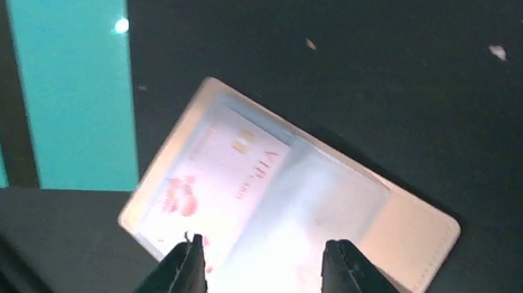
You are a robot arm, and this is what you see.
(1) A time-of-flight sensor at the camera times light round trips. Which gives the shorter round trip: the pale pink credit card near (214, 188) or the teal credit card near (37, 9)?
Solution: The teal credit card
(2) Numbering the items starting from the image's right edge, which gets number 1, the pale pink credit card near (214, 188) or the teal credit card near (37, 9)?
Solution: The pale pink credit card
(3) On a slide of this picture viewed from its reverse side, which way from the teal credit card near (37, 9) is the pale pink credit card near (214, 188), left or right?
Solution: Left
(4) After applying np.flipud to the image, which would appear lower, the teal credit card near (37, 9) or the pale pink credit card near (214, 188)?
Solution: The teal credit card
